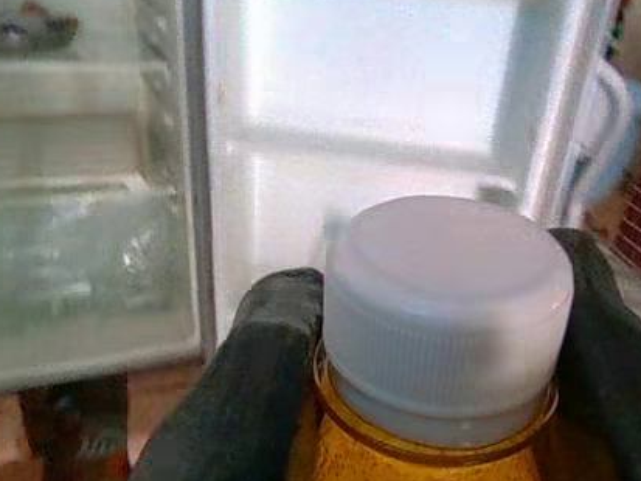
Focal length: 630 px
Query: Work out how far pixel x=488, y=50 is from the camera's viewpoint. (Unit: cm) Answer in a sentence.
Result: Pixel x=488, y=50 is at a depth of 63.9cm.
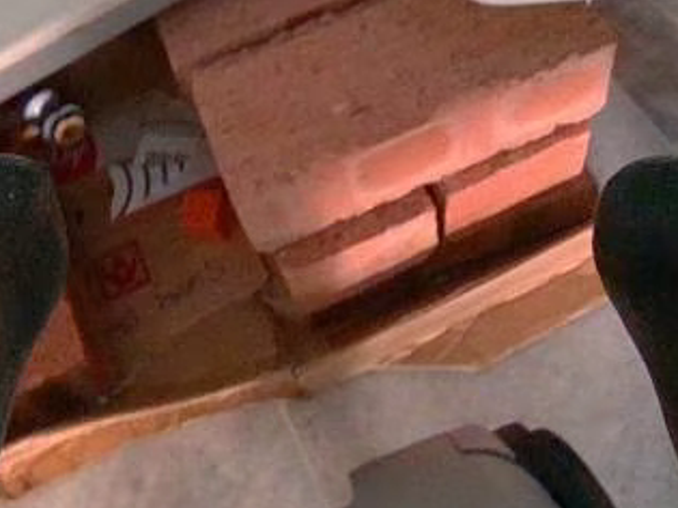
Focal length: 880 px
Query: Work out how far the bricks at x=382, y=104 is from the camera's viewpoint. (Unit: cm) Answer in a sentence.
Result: The bricks at x=382, y=104 is at a depth of 41.0cm.
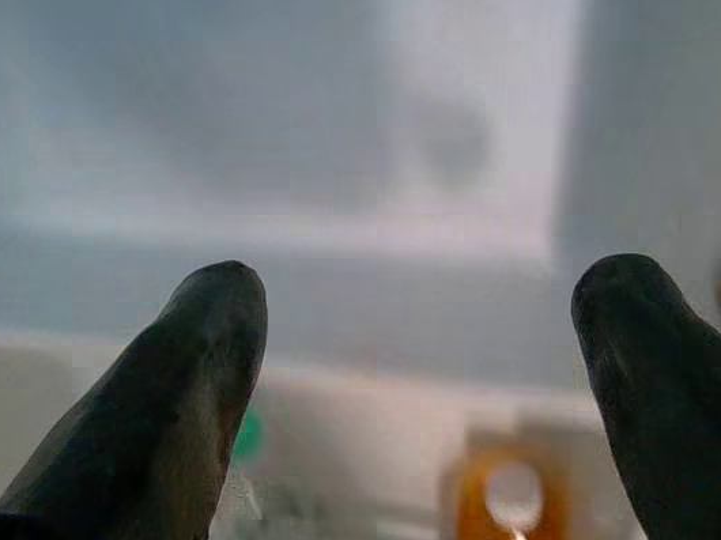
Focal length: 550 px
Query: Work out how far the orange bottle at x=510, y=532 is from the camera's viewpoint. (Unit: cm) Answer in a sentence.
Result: The orange bottle at x=510, y=532 is at a depth of 27.3cm.
